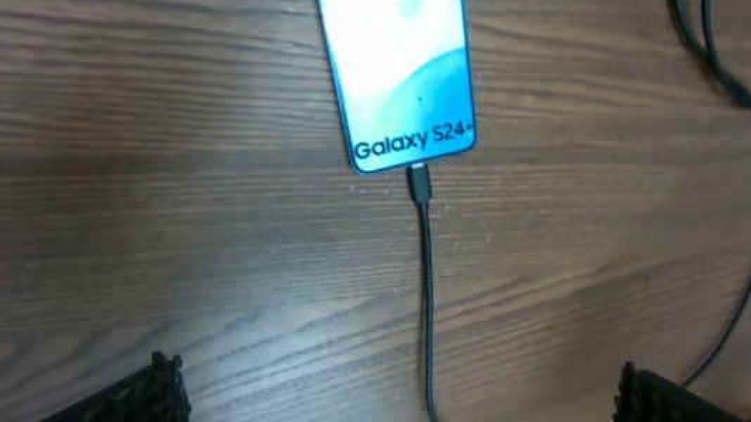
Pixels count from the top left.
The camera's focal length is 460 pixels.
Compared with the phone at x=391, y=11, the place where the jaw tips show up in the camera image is lower.
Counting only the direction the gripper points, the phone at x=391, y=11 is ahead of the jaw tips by 18.3 centimeters.
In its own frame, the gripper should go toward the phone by 0.7 centimeters to the left and 6.8 centimeters up.
